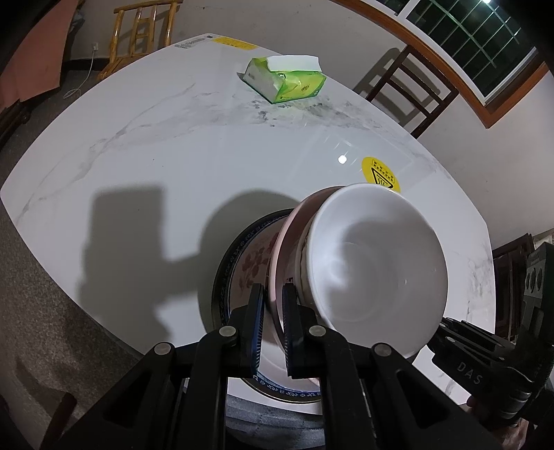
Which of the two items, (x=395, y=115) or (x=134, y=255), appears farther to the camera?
(x=395, y=115)

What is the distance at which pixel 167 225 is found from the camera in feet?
0.647

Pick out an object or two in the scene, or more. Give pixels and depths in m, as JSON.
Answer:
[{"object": "white marble table", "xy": [156, 156], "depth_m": 0.220}, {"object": "white bowl", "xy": [374, 267], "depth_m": 0.164}, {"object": "pink plate", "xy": [289, 242], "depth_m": 0.128}, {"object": "green tissue pack", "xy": [287, 81], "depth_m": 0.293}, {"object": "blue-rimmed floral plate", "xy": [239, 256], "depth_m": 0.178}]

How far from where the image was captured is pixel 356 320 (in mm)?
149

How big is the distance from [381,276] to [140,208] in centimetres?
24.4

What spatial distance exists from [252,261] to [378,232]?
10.9 cm

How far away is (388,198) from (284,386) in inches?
6.71

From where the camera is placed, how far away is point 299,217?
0.432 feet

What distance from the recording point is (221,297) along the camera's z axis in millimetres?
162

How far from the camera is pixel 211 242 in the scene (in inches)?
8.14

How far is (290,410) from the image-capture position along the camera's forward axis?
0.551 ft

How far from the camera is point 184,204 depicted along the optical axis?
0.211m

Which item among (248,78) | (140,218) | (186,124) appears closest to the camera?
(140,218)

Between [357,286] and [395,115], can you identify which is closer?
[357,286]

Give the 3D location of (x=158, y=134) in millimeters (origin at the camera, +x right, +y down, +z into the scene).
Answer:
(-159, -136, 232)

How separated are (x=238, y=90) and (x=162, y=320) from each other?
1.228 ft

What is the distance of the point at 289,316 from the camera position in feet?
0.290

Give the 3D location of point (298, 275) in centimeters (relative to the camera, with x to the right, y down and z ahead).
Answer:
(1.2, 2.1, 11.0)
